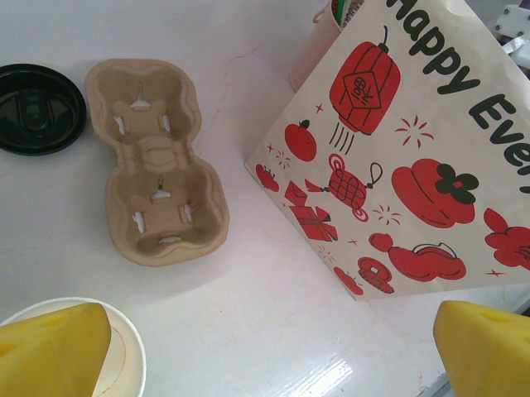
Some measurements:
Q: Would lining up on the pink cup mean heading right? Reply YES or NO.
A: YES
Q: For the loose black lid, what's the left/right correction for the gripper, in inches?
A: left: 8.9
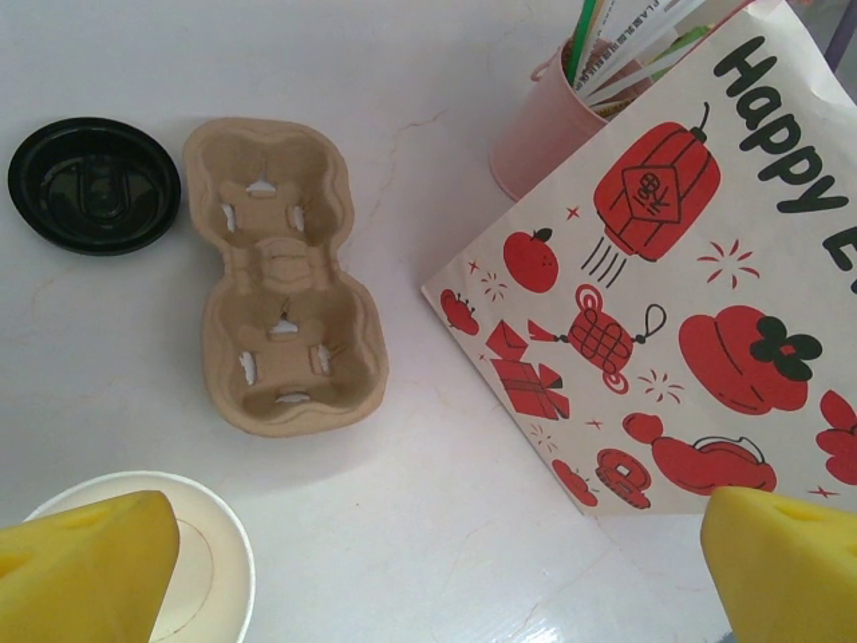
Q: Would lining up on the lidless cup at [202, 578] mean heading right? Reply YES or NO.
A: NO
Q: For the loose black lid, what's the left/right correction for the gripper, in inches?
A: left: 8.5
